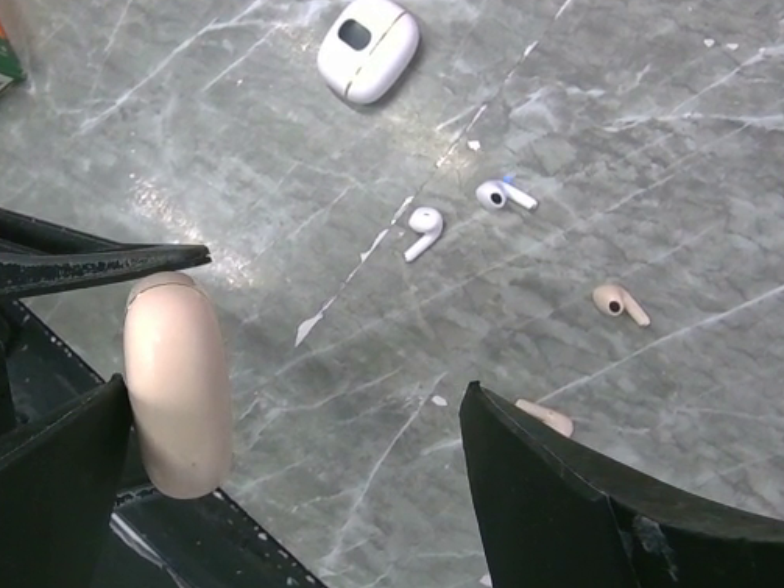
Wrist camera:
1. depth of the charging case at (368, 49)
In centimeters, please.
It's about 32.0 cm away.
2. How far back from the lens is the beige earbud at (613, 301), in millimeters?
311 mm or so.
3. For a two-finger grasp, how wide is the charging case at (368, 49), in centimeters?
I'd put it at 4.5 cm.
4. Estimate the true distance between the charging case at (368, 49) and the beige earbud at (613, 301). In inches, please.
The distance is about 7.2 in.
